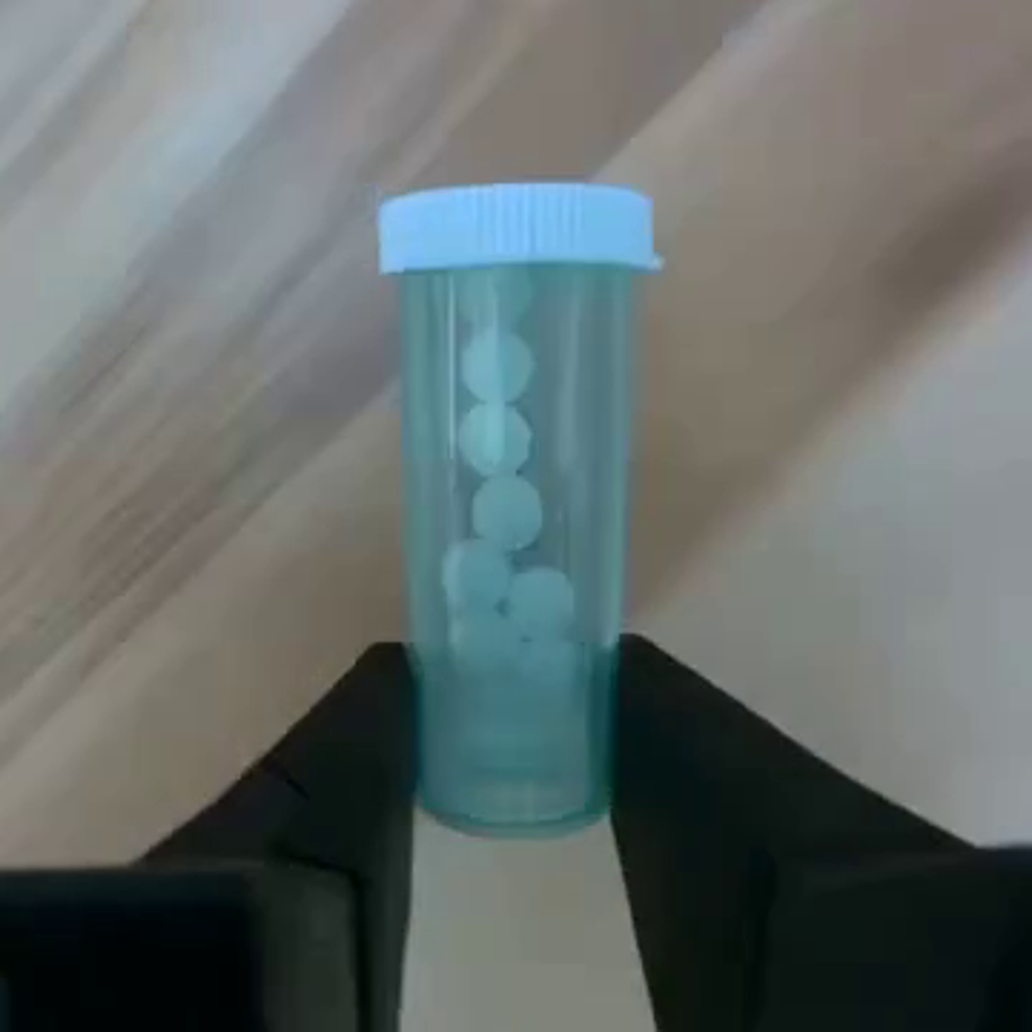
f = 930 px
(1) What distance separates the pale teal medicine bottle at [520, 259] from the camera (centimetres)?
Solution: The depth is 8.8 centimetres.
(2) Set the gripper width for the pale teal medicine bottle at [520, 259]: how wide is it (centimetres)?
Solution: I'd put it at 2.3 centimetres.
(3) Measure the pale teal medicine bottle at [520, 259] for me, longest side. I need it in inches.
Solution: I'd guess 2.6 inches.
